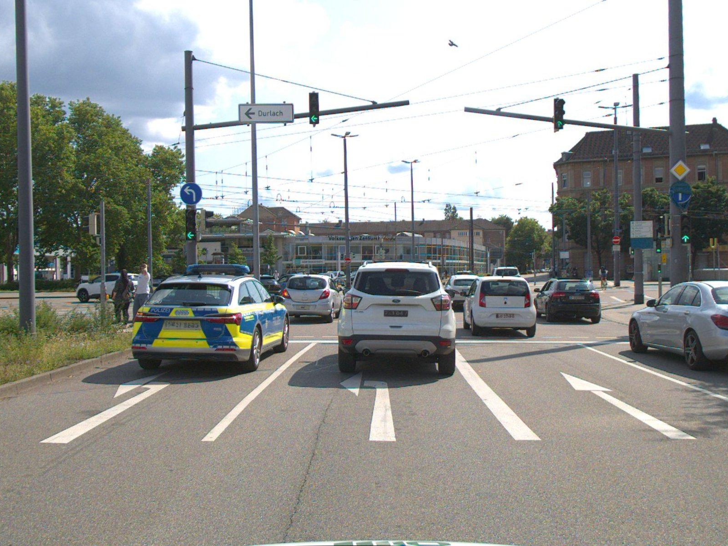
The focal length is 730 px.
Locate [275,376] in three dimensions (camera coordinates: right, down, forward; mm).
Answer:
(-1319, 1475, 11012)

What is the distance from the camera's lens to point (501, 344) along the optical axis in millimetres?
16461

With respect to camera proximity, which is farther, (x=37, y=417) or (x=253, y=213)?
(x=253, y=213)

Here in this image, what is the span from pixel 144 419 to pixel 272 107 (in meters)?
13.7

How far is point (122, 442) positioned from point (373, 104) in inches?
602

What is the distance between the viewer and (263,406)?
8484mm

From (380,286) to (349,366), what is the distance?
1.32 m

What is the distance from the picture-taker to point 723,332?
1156 cm

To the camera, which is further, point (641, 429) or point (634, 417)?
point (634, 417)

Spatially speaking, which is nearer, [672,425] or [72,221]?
[672,425]

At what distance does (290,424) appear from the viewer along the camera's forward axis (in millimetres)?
7492

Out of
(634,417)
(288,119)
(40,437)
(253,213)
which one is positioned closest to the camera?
(40,437)

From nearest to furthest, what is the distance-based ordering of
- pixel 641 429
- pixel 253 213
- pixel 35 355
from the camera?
pixel 641 429, pixel 35 355, pixel 253 213

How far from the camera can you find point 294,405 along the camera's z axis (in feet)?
28.3

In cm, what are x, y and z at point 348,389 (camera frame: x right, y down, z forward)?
(-21, 150, 990)

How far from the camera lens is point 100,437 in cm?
692

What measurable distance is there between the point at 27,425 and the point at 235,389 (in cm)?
304

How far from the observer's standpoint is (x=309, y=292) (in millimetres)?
23032

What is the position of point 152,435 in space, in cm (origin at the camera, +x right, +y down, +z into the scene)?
(-199, 145, 688)

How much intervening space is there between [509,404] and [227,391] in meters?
3.63

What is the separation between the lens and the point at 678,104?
21073mm

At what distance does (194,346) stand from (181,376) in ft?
2.37

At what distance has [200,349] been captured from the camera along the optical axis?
10.3 metres
